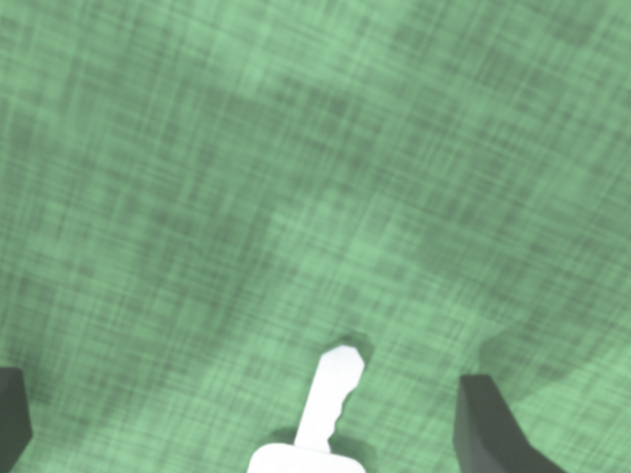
left or right from the gripper to the key ... Right.
L/R offset from the gripper to point x=261, y=398 ... Right by 0.003 meters.
three-part gripper move to point x=30, y=352 ... Left by 0.041 meters / up by 0.009 meters / forward by 0.005 meters.
TCP to point x=261, y=398 along tool axis ... 0.005 meters.
gripper-frame vertical shift to the key ... Down by 0.014 meters.
